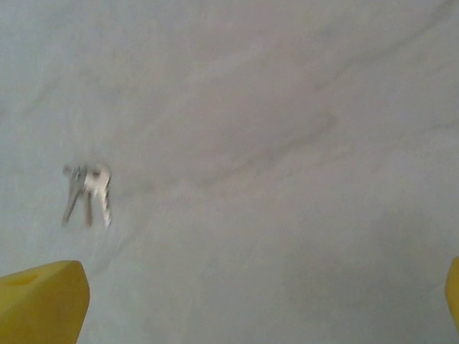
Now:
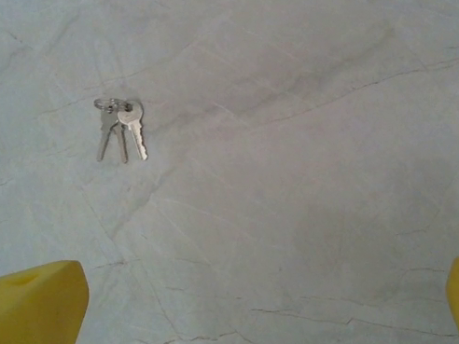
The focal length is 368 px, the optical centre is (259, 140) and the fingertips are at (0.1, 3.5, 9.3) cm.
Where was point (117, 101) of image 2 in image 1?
[85, 167]
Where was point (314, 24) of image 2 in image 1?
[268, 108]
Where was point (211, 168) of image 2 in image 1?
[169, 236]
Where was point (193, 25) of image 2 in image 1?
[161, 100]
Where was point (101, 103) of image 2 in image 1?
[70, 168]
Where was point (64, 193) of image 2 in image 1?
[27, 254]
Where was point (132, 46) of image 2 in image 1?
[104, 116]
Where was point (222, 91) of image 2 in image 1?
[183, 163]
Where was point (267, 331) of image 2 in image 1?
out of view
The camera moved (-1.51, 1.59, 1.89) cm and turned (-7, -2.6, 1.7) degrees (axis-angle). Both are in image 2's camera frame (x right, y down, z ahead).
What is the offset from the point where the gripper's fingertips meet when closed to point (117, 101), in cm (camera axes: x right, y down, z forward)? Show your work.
Match in image 1: (85, 167)
Lens distortion: small
Corrected for the turn = (85, 167) rotated by (7, 2.6, -1.7) degrees = (106, 127)
Disparity in y = 127 − 101 = 26 px
Pixels from centre = 127 − 140 = -13 px
Depth = (focal length × move down − pixels from centre × move ahead) / disparity = (368 × 1.59 − (-13) × 1.89) / 26 = (585.12 − (-24.57)) / 26 = 609.69 / 26 = 23.4 cm
Right of the camera = (x − centre x) × depth / focal length = (117 − 259) × 23.4 / 368 = -9.0 cm
Down from the camera = (y − centre y) × depth / focal length = (101 − 140) × 23.4 / 368 = -2.5 cm
From the fingertips = (right, down, depth) − fingertips = (-9.0, -2.5, 23.4) − (0.1, 3.5, 9.3) = (-9.1, -6.0, 14.1) cm
If I closed now, would that point be between the fingertips? no
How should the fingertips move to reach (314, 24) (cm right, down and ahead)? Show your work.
Match in image 1: (268, 108)
Lens distortion: small
Corrected for the turn = (268, 108) rotated by (7, 2.6, -1.7) degrees = (283, 61)
Disparity in y = 61 − 24 = 37 px
Pixels from centre = 61 − 140 = -79 px
Depth = (focal length × move down − pixels from centre × move ahead) / disparity = (368 × 1.59 − (-79) × 1.89) / 37 = (585.12 − (-149.31)) / 37 = 734.43 / 37 = 19.8 cm
Right of the camera = (x − centre x) × depth / focal length = (314 − 259) × 19.8 / 368 = 3.0 cm
Down from the camera = (y − centre y) × depth / focal length = (24 − 140) × 19.8 / 368 = -6.2 cm
From the fingertips = (right, down, depth) − fingertips = (3.0, -6.2, 19.8) − (0.1, 3.5, 9.3) = (2.9, -9.7, 10.5) cm
If I closed now, would that point be between the fingertips? no
